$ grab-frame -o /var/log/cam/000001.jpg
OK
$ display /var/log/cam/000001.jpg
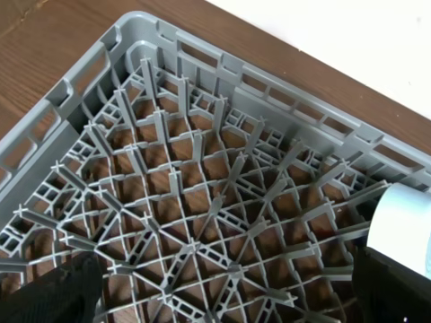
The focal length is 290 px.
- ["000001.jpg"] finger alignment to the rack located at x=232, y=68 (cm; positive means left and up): (-1.1, 1.4)
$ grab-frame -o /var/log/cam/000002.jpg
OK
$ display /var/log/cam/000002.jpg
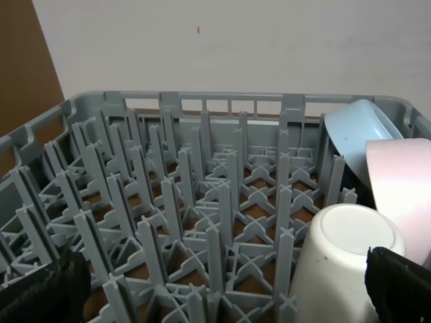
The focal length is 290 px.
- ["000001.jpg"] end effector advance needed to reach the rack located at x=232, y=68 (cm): 32.4
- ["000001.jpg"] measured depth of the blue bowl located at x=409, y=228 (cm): 29.6
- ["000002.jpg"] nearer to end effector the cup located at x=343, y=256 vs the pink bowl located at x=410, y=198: cup
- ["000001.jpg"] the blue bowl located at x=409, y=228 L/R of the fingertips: right
